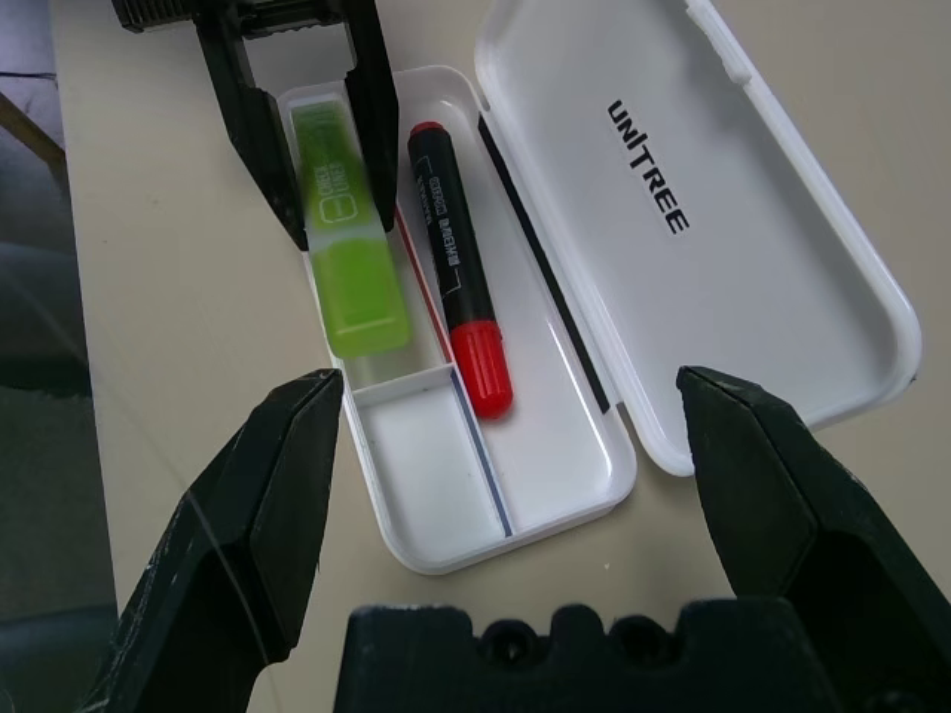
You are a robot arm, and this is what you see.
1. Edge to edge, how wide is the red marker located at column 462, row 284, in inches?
0.7 inches.
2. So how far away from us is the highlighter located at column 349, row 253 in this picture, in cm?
18.9 centimeters.
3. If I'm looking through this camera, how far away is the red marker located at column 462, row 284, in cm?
21.2 centimeters.
